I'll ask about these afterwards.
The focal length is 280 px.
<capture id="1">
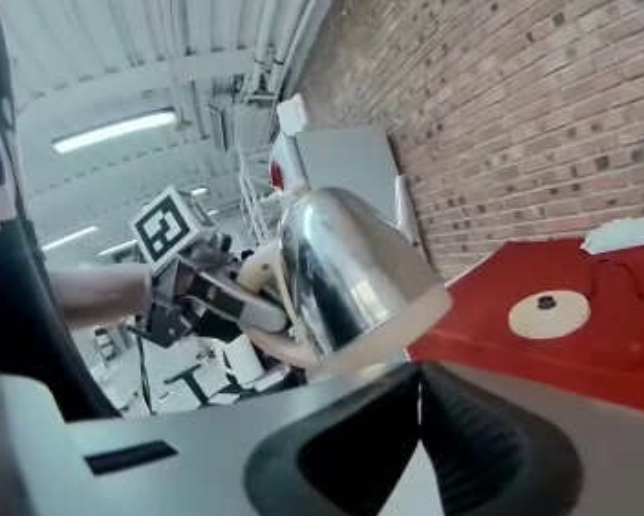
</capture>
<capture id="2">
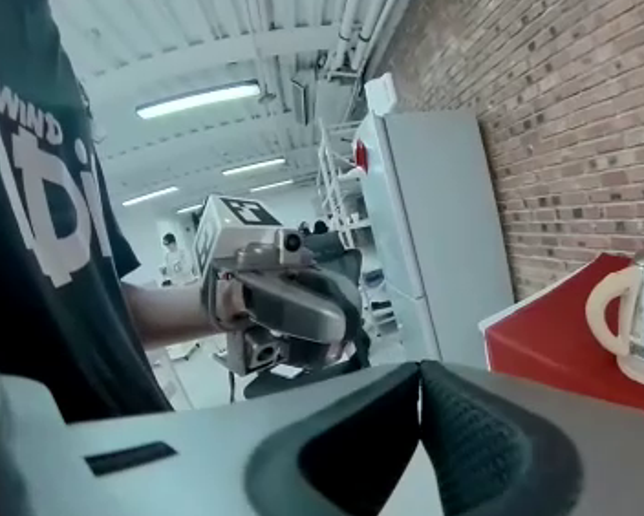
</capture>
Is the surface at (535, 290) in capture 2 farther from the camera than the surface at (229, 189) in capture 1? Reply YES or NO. NO
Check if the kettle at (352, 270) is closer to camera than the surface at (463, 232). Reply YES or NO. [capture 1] YES
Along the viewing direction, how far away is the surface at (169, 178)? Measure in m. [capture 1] about 4.7 metres
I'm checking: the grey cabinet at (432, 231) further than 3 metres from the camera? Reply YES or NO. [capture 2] NO
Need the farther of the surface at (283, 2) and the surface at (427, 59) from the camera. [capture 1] the surface at (283, 2)
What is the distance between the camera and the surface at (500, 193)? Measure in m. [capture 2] about 1.2 metres
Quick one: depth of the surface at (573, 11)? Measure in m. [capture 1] about 0.4 metres
